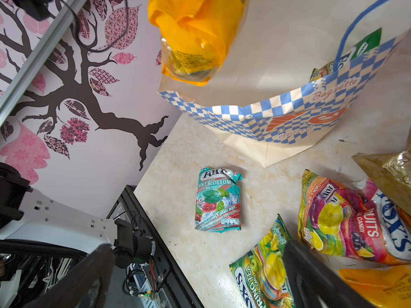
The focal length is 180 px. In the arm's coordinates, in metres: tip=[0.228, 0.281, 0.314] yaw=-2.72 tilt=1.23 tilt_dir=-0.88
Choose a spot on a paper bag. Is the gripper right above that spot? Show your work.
Paper bag: pixel (280, 114)
Going straight down, the gripper lands at: (307, 281)
Error right in the picture ≈ 0.060 m, ignoring height (the point only appears left of the landing spot because of the viewpoint)
Error up in the picture ≈ 0.127 m
Picture right, in the arm's axes = (cos(yaw), sin(yaw)) = (cos(-2.72), sin(-2.72)) = (-0.912, -0.409)
Picture up, in the arm's axes = (-sin(yaw), cos(yaw)) = (0.409, -0.912)
Move = error right * picture right + error up * picture up = 0.060 * (-0.912, -0.409) + 0.127 * (0.409, -0.912) = (-0.003, -0.140) m
Goal = tip + move = (0.228, 0.281) + (-0.003, -0.140) = (0.225, 0.141) m
Distance to move = sqrt((-0.003)^2 + (-0.140)^2) = 0.140 m
Lined up (within 0.02 m)? 0.140 >= 0.02, so no
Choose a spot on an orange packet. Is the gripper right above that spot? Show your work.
Orange packet: pixel (395, 286)
Going straight down, the gripper lands at: (307, 281)
Error right in the picture ≈ 0.095 m
Error up in the picture ≈ -0.011 m
Picture right, in the arm's axes = (cos(yaw), sin(yaw)) = (cos(-2.72), sin(-2.72)) = (-0.912, -0.409)
Picture up, in the arm's axes = (-sin(yaw), cos(yaw)) = (0.409, -0.912)
Move = error right * picture right + error up * picture up = 0.095 * (-0.912, -0.409) + (-0.011) * (0.409, -0.912) = (-0.091, -0.029) m
Goal = tip + move = (0.228, 0.281) + (-0.091, -0.029) = (0.137, 0.252) m
Distance to move = sqrt((-0.091)^2 + (-0.029)^2) = 0.096 m
Lined up (within 0.02 m)? 0.096 >= 0.02, so no
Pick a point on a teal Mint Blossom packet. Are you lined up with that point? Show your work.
Teal Mint Blossom packet: pixel (219, 200)
Going straight down, the gripper lands at: (307, 281)
Error right in the picture ≈ -0.124 m
Error up in the picture ≈ 0.147 m
Picture right, in the arm's axes = (cos(yaw), sin(yaw)) = (cos(-2.72), sin(-2.72)) = (-0.912, -0.409)
Picture up, in the arm's axes = (-sin(yaw), cos(yaw)) = (0.409, -0.912)
Move = error right * picture right + error up * picture up = -0.124 * (-0.912, -0.409) + 0.147 * (0.409, -0.912) = (0.173, -0.083) m
Goal = tip + move = (0.228, 0.281) + (0.173, -0.083) = (0.401, 0.198) m
Distance to move = sqrt(0.173^2 + (-0.083)^2) = 0.192 m
Lined up (within 0.02 m)? 0.192 >= 0.02, so no
